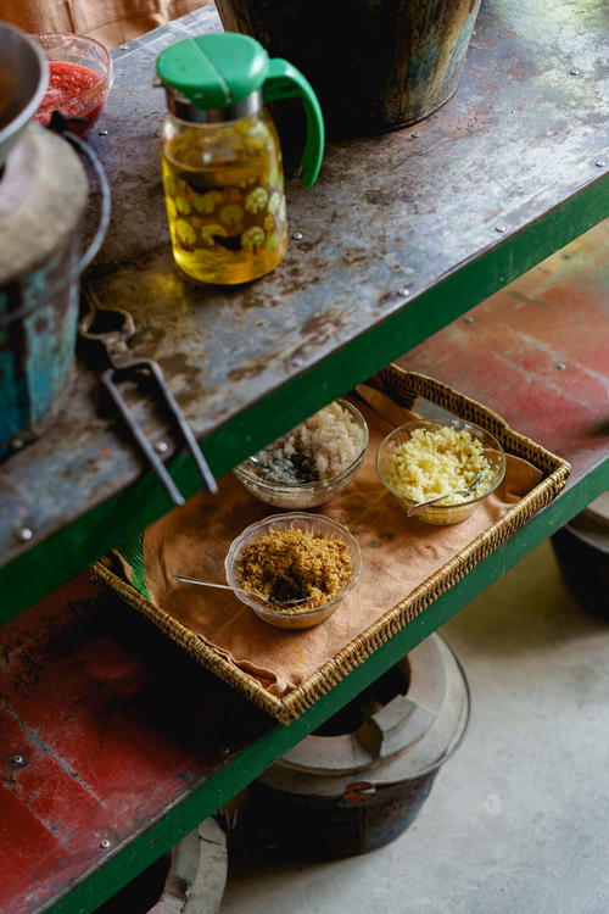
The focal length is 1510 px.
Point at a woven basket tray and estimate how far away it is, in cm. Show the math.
Location: (419, 596)
Endpoints: (222, 676), (532, 442)
Size in pixels = sqrt((532 - 222)**2 + (676 - 442)**2) = 388 px
Physical size ~ 38.0 cm
Depth = focal length * physical size / size in pixels = 1510 * 38.0 / 388 = 147.9 cm
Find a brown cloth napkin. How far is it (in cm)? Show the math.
Location: (352, 508)
Endpoints: (162, 607), (542, 475)
Size in pixels = sqrt((542 - 162)**2 + (607 - 475)**2) = 402 px
Physical size ~ 40.8 cm
Depth = focal length * physical size / size in pixels = 1510 * 40.8 / 402 = 153.3 cm
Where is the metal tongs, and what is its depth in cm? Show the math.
Location: (137, 369)
Endpoints: (88, 296), (212, 491)
Size in pixels = sqrt((212 - 88)**2 + (491 - 296)**2) = 231 px
Physical size ~ 18.4 cm
Depth = focal length * physical size / size in pixels = 1510 * 18.4 / 231 = 120.3 cm
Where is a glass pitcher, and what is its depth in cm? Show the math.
Location: (229, 156)
Endpoints: (229, 32), (229, 283)
Size in pixels = 283 - 32 = 251 px
Physical size ~ 19.8 cm
Depth = focal length * physical size / size in pixels = 1510 * 19.8 / 251 = 119.1 cm
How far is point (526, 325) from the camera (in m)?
1.855
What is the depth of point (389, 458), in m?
1.627
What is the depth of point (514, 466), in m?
1.599
